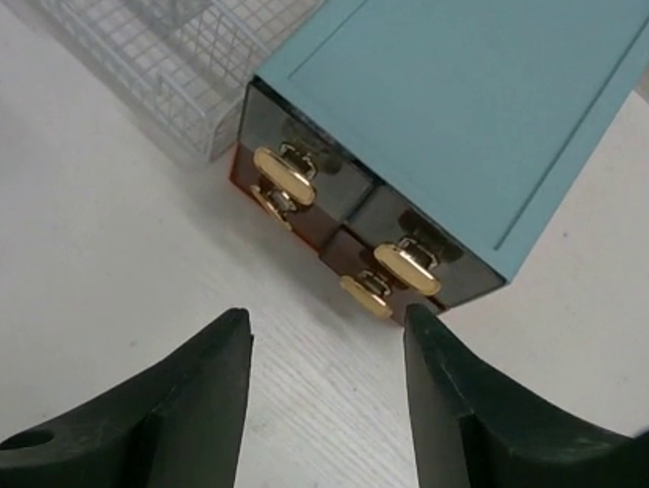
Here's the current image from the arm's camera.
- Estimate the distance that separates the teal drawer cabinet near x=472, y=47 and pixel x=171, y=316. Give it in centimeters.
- Roughly 25 centimeters.
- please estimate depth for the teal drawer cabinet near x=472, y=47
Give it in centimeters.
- Roughly 34 centimeters from the viewpoint.
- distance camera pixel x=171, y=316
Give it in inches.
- 16 inches, roughly.
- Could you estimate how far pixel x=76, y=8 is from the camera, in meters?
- Depth: 0.45 meters.
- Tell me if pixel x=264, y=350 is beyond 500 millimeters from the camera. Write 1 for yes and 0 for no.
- 0
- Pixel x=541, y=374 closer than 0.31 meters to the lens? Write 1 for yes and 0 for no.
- 0
